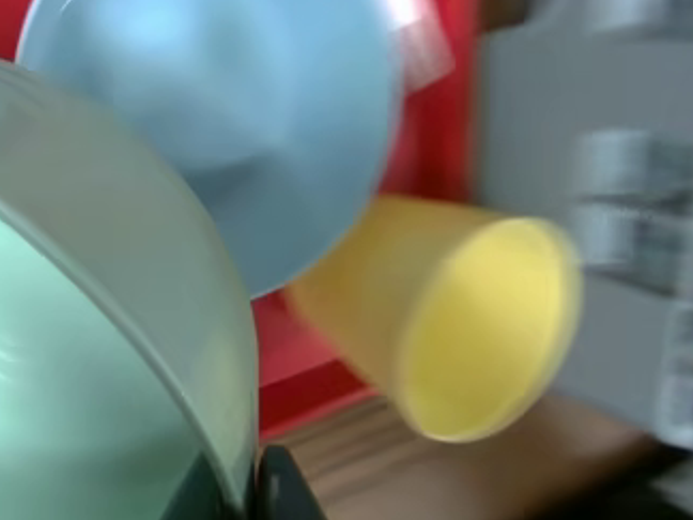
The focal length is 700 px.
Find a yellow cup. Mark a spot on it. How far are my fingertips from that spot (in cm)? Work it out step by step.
Where the fingertips would meet: at (245, 481), depth ≈ 9.5 cm
Yellow cup: at (433, 349), depth ≈ 24.4 cm
Forward = object depth − fingertip depth = 24.4 − 9.5 = 14.9 cm
Right of the fingertips ≈ 6.5 cm
Down from the fingertips ≈ 0.6 cm
Distance = √(forward² + right² + down²) = √(14.9² + 6.5² + 0.6²) = 16.3 cm
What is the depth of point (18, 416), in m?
0.139
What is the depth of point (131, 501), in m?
0.133
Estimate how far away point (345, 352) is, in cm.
24.0
